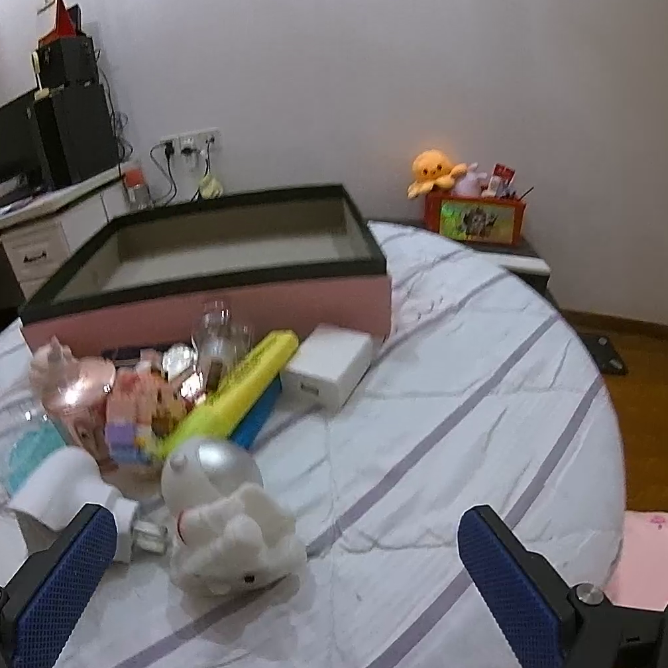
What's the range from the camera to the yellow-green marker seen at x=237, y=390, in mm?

Approximately 214 millimetres.

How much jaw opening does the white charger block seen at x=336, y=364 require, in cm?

Approximately 4.2 centimetres.

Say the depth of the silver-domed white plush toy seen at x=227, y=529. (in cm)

Approximately 13.6 centimetres.

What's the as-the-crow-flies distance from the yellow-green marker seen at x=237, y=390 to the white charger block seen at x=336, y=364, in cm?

Approximately 6.0 centimetres.

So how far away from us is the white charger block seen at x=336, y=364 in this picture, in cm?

Approximately 23.3 centimetres.

